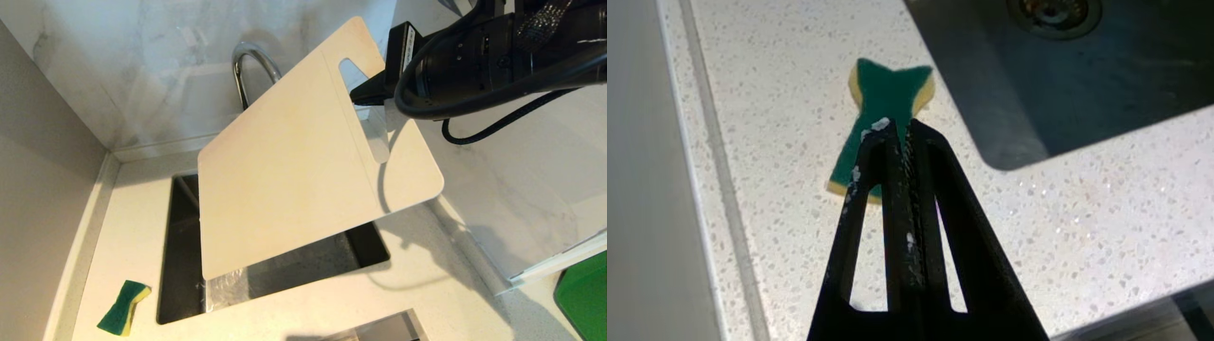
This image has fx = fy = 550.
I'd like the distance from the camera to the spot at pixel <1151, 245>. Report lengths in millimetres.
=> approx. 332 millimetres
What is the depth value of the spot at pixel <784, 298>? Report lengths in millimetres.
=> approx. 302 millimetres
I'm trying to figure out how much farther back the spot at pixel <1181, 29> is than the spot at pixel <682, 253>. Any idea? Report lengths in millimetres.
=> approx. 479 millimetres
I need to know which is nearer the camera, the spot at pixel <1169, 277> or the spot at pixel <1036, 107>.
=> the spot at pixel <1169, 277>
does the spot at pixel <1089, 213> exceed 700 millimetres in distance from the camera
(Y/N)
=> N
